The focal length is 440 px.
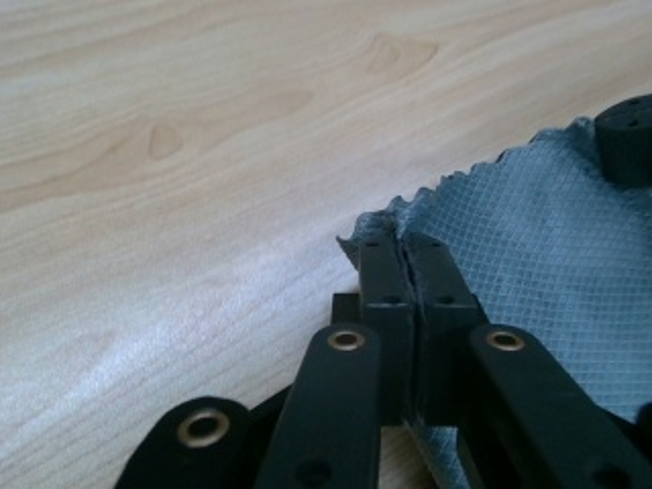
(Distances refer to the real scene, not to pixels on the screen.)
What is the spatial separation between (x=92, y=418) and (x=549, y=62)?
8.90 inches

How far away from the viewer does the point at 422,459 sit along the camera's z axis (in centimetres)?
9.8

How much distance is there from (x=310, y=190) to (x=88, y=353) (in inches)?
3.21

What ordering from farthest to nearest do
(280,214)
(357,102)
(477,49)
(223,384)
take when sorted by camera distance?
(477,49), (357,102), (280,214), (223,384)

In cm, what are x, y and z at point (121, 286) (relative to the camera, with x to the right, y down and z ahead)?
(-5.9, 1.2, 13.1)

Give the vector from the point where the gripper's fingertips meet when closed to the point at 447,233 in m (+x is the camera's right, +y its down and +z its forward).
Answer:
(0.014, -0.009, 0.001)

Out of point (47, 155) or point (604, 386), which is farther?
point (47, 155)

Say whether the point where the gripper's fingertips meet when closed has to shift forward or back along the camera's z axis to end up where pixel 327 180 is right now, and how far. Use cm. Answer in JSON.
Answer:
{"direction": "forward", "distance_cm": 4.3}

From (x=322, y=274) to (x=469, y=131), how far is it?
8.7 centimetres

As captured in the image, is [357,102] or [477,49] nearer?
[357,102]

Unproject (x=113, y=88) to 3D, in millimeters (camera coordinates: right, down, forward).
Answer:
(-77, -57, 164)

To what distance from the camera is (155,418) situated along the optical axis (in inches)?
4.55

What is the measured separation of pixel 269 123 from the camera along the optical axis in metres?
0.16

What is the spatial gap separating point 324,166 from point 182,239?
55mm

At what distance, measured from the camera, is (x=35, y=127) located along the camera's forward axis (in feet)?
0.50

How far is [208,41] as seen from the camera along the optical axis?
0.593 ft

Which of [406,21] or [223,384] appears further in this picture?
[406,21]

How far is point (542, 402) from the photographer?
5.6 centimetres

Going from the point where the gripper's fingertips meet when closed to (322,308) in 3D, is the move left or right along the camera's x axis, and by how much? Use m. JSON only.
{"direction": "left", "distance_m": 0.018}

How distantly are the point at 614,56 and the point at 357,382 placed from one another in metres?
0.23

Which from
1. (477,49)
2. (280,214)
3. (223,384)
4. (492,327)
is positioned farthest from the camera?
(477,49)

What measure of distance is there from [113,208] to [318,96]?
0.279 feet

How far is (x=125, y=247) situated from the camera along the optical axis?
0.14 metres

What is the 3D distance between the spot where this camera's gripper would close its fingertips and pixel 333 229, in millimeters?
40

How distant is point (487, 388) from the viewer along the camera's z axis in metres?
0.06

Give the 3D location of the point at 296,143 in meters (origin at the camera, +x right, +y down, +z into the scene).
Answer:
(-0.010, -0.037, 0.161)

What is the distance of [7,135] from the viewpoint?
15.0 centimetres
